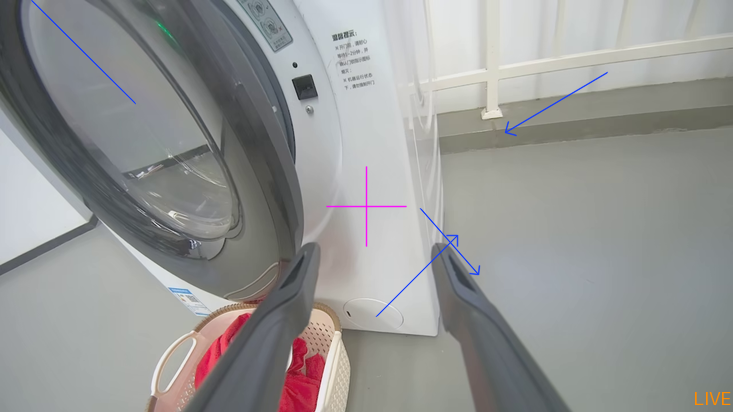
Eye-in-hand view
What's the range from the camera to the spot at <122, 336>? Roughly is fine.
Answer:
26 inches
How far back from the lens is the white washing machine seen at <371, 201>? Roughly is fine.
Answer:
13 inches
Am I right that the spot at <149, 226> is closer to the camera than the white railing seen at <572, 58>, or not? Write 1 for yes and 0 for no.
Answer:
1
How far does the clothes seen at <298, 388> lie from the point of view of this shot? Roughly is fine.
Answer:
16 inches
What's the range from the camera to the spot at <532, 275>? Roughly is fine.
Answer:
22 inches
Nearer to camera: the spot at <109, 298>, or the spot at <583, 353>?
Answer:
the spot at <583, 353>
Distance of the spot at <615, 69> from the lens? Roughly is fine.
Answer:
37 inches
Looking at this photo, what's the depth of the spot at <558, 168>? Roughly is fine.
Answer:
32 inches
